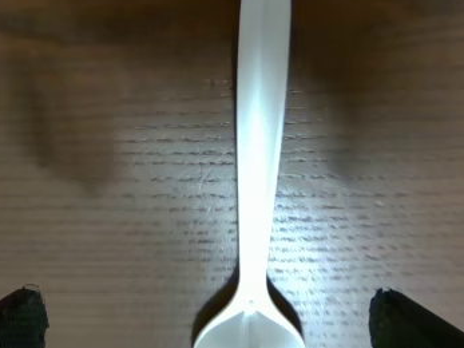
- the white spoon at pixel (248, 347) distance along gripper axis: 0.9 in
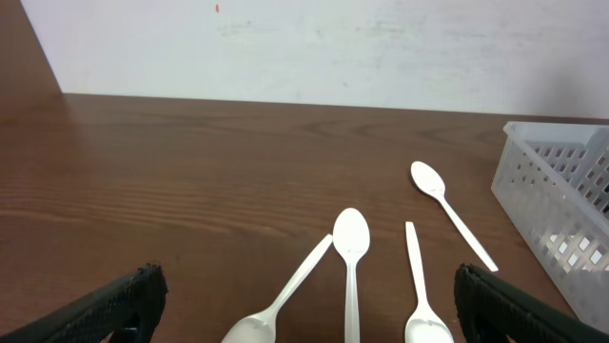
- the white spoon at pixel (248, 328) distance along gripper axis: 3.5 in
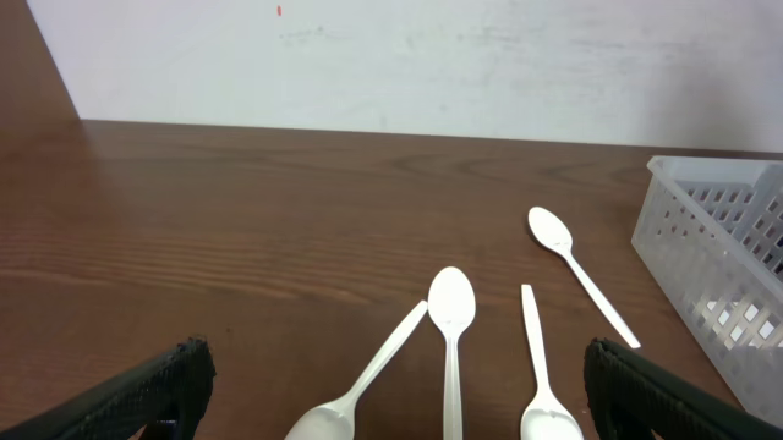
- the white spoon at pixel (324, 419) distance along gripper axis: 3.5 in
